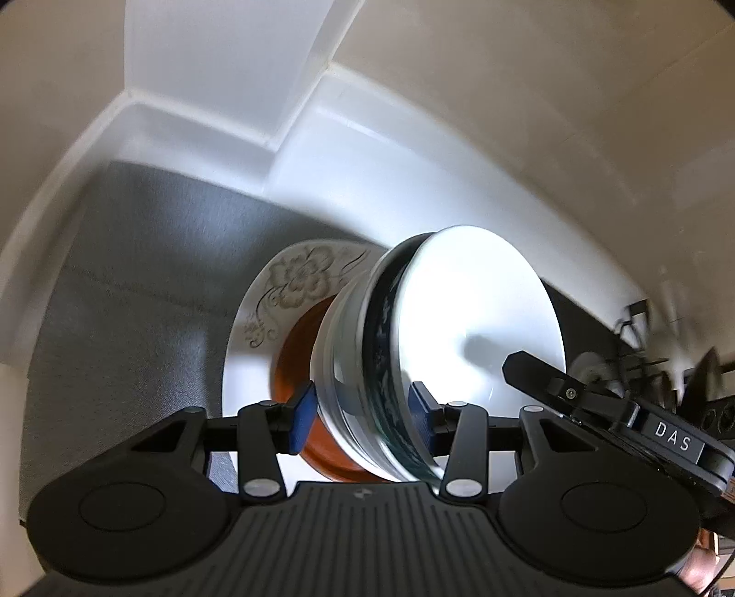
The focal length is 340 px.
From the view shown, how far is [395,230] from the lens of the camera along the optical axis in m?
0.343

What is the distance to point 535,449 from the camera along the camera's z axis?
71mm

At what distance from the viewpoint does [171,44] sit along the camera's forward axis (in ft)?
0.531

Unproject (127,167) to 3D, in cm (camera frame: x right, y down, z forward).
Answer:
(-20.1, -11.9, 22.2)

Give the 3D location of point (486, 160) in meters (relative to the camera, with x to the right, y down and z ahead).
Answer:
(0.151, -0.183, 0.379)

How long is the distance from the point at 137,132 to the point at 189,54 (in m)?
0.096

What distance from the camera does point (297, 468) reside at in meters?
0.218

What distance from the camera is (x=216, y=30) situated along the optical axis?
0.512 feet

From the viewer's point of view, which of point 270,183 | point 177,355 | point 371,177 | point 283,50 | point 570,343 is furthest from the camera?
point 570,343

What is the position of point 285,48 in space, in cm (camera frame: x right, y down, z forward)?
(-5.1, -16.9, 17.3)

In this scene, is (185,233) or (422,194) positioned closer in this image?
(185,233)

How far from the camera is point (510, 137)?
34.6cm

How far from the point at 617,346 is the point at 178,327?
0.672m

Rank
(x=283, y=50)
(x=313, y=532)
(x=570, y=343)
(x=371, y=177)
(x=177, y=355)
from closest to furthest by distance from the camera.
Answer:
(x=313, y=532) < (x=283, y=50) < (x=177, y=355) < (x=371, y=177) < (x=570, y=343)

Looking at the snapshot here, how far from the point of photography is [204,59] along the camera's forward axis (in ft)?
0.586

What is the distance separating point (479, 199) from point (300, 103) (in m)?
0.264

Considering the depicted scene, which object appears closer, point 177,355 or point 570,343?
point 177,355

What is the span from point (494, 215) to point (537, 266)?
0.324 feet

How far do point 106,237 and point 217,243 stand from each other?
95 millimetres

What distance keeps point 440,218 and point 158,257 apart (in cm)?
29.4

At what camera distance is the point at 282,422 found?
9.8cm

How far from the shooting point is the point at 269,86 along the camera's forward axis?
0.666ft

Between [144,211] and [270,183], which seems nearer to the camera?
[144,211]
